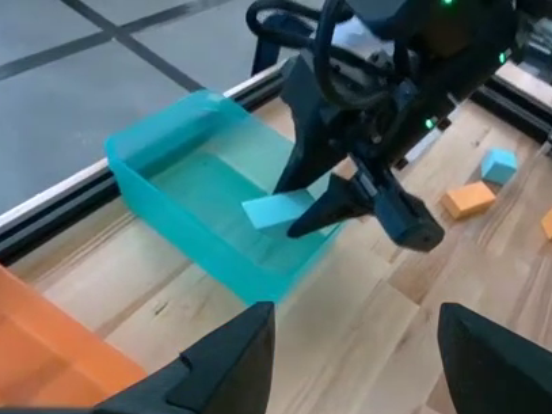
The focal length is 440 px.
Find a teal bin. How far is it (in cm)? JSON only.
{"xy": [195, 160], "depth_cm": 43.3}
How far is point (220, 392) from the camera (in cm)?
6.6
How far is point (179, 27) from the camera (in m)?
2.001
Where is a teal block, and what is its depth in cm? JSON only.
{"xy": [501, 160], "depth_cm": 52.3}
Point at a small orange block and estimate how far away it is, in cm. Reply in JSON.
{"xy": [467, 201], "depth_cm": 48.6}
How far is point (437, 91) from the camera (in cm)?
25.5
